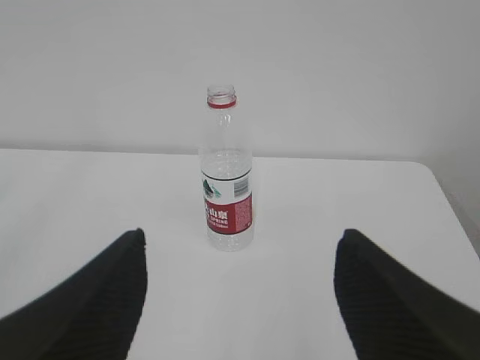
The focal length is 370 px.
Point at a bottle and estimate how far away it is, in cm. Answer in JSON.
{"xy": [226, 151], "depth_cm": 40.7}
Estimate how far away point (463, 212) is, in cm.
72.9
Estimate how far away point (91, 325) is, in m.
0.079
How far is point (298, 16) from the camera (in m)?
0.544
